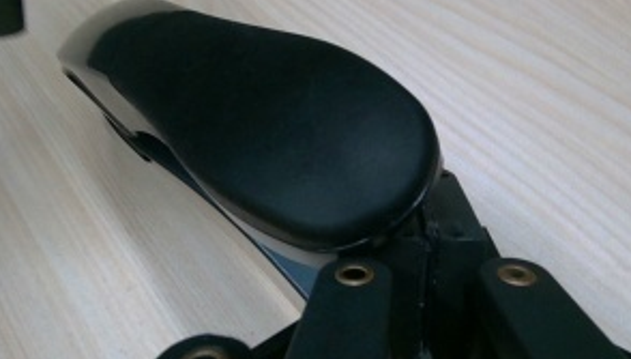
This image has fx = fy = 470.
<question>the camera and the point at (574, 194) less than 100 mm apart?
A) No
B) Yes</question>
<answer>A</answer>
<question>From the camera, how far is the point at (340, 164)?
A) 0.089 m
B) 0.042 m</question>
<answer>A</answer>
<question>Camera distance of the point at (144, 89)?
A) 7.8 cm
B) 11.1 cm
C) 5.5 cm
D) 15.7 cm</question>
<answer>D</answer>
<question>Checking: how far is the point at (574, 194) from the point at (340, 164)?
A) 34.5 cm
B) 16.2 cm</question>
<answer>B</answer>
